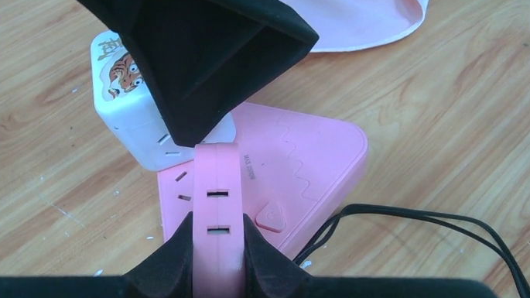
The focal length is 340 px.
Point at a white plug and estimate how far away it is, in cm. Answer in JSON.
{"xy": [125, 107], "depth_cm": 14.2}
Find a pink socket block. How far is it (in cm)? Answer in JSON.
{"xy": [303, 151], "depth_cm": 17.5}
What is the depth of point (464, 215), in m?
0.20
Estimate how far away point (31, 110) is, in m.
0.26
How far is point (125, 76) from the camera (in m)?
0.14
